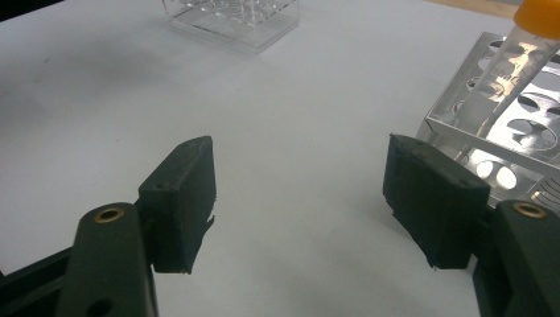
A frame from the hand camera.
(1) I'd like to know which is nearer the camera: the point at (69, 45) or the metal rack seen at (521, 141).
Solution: the metal rack seen at (521, 141)
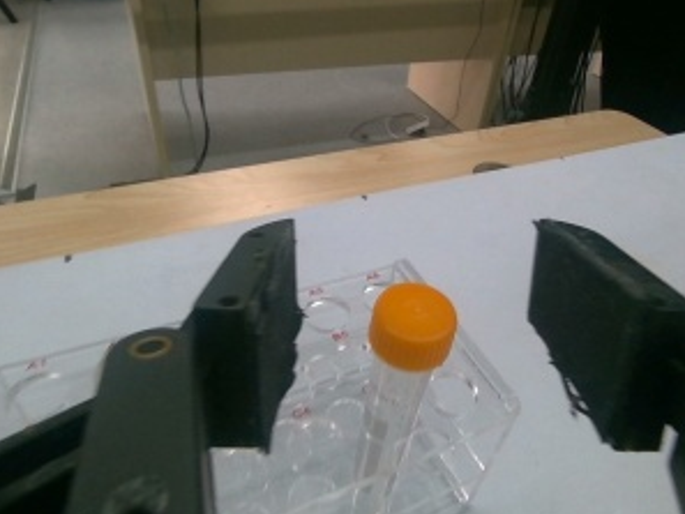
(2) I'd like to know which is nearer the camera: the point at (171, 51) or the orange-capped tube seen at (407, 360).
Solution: the orange-capped tube seen at (407, 360)
